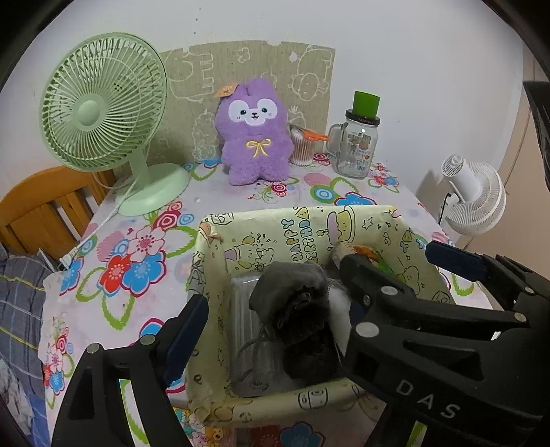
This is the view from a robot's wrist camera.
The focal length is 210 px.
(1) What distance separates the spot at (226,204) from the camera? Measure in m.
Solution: around 0.346 metres
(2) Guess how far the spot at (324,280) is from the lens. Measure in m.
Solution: around 0.151 metres
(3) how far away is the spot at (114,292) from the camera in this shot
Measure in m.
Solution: around 0.218 metres
